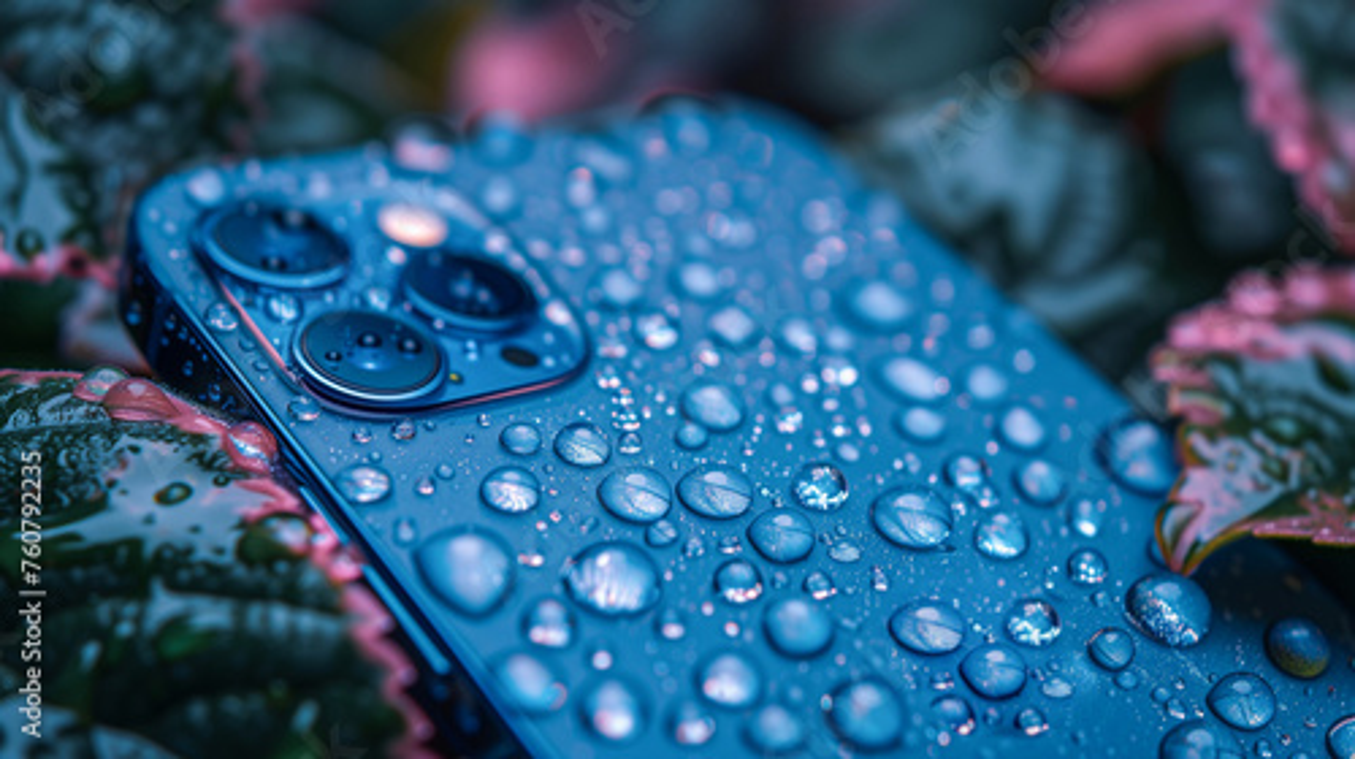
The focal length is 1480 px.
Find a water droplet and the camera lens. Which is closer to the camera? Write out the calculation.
Water droplet: at (613, 578), depth ≈ 12.6 cm
Camera lens: at (275, 245), depth ≈ 14.8 cm
Compare the depths: 12.6 < 14.8
Answer: water droplet
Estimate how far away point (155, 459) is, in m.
0.13
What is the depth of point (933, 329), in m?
0.17
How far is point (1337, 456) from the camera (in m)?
0.15
